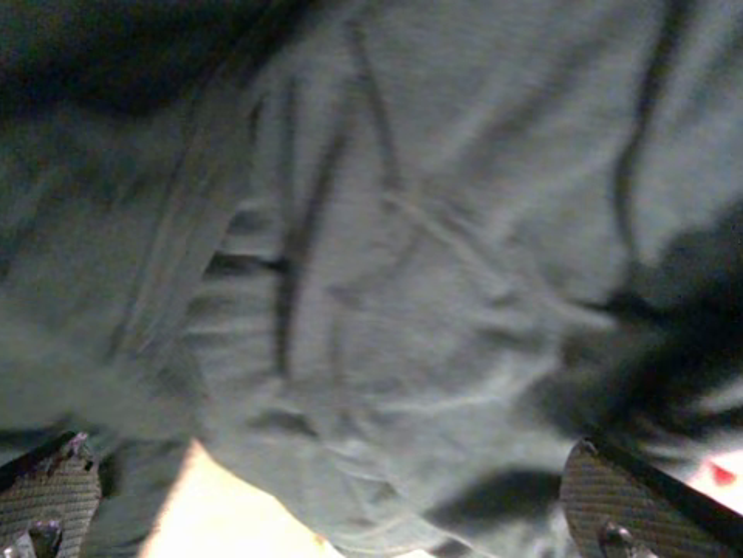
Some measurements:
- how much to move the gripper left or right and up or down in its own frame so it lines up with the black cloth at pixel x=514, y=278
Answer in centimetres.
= right 8.2; down 2.3
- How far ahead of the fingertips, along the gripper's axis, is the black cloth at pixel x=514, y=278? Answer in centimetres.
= 13.3
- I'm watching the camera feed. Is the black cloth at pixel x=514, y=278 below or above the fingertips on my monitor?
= above
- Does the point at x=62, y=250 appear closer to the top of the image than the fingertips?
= yes
